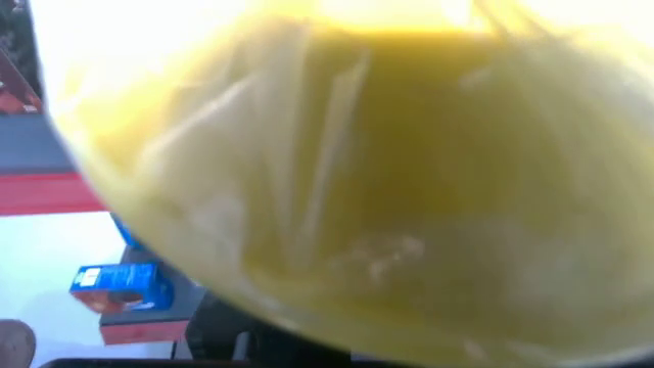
Q1. I'm checking: the spot at <89, 199> further than 0.2 m from the camera? (yes/no)
A1. yes

Q2. Need depth of the spot at <60, 185> from the camera. No need to be exact. Answer in a sentence.
A2. The distance between the camera and the spot at <60, 185> comes out to 0.30 m.

Q3. Could you estimate how far the spot at <17, 189> is from the camera? No need to be exact. Answer in a sentence.
A3. The spot at <17, 189> is at a depth of 0.30 m.

Q4. is the camera less than 0.1 m away from the spot at <18, 189>
(yes/no)
A4. no

